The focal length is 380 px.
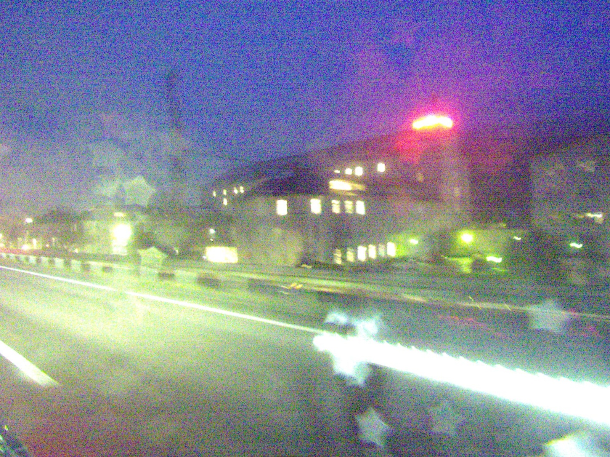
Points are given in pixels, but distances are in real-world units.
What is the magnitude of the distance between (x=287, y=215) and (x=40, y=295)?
40.1 meters

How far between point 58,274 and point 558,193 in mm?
75011

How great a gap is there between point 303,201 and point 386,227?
21.0 metres

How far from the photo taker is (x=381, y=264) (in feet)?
187

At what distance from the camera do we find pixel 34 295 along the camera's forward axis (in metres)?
9.45

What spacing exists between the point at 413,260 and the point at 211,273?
2303 inches

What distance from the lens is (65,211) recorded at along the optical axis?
66598mm

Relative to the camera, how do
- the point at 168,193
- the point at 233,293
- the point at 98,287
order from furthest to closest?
the point at 168,193 → the point at 233,293 → the point at 98,287

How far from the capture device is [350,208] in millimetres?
56972

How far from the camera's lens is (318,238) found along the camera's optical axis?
5127 cm

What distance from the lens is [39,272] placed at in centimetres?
1574

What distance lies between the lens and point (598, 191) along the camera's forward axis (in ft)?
208

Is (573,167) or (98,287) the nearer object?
(98,287)

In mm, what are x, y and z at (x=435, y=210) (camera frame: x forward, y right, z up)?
(79771, 26899, 3563)

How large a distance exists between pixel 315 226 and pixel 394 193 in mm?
24248

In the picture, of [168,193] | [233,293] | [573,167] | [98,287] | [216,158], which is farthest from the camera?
[573,167]

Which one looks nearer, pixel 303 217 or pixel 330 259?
pixel 303 217

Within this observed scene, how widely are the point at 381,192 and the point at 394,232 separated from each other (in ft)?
23.3

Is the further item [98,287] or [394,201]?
[394,201]

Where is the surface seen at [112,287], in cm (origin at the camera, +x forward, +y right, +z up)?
(1090, -563, -168)

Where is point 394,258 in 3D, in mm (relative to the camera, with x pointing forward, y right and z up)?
(66242, 15288, -5078)

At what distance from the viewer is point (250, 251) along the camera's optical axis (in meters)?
54.3

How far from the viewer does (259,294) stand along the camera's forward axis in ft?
74.2
